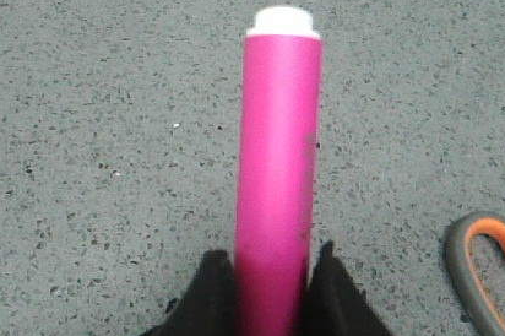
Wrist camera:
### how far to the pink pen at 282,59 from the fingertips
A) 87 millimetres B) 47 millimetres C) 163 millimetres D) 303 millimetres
B

